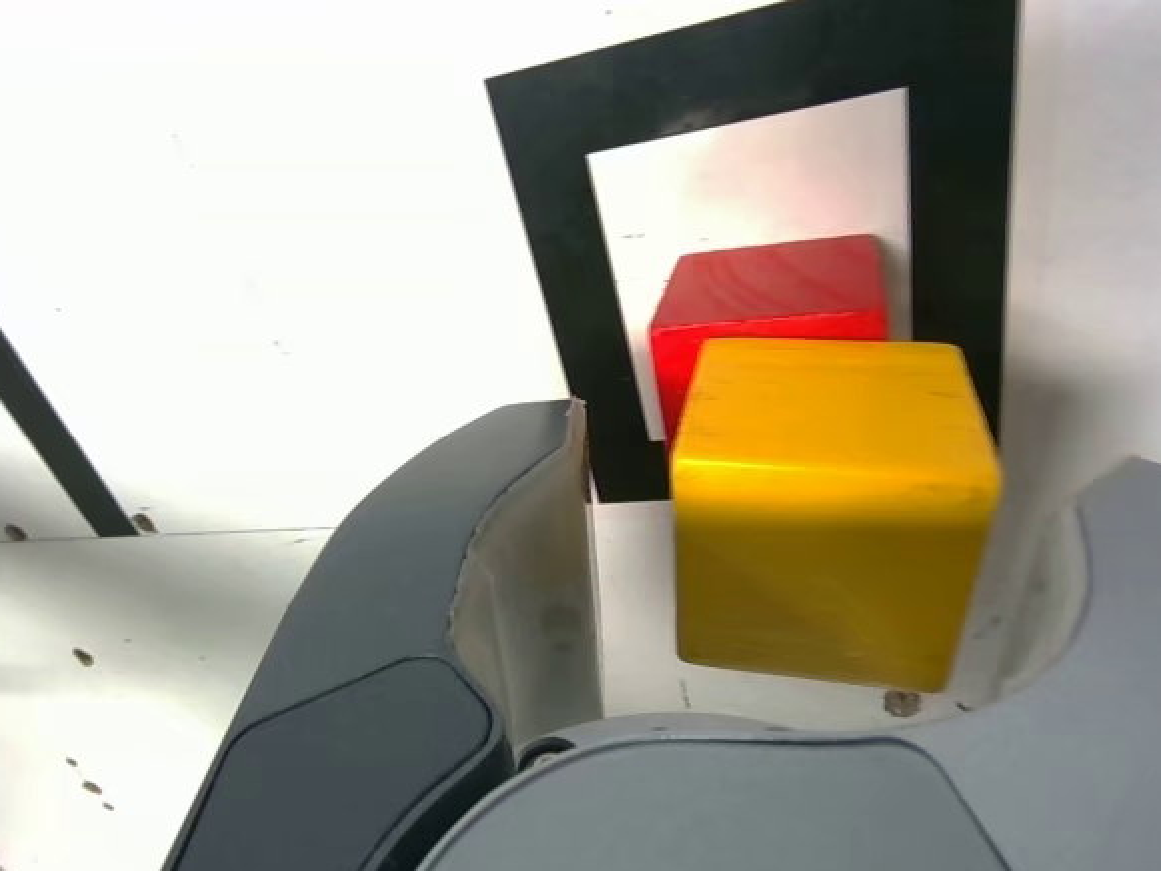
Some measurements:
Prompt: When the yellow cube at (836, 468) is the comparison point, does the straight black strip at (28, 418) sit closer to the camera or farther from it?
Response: farther

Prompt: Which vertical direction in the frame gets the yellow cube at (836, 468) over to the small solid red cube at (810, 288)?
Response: up

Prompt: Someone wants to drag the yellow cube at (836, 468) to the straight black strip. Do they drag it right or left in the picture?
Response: left

